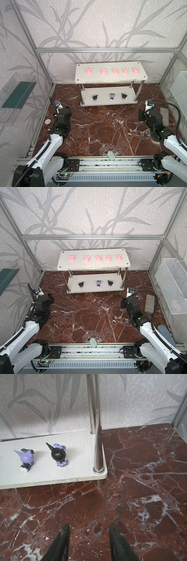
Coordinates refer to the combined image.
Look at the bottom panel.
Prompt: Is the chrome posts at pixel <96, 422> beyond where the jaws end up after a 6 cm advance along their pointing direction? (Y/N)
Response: Y

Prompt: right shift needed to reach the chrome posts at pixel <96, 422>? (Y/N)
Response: Y

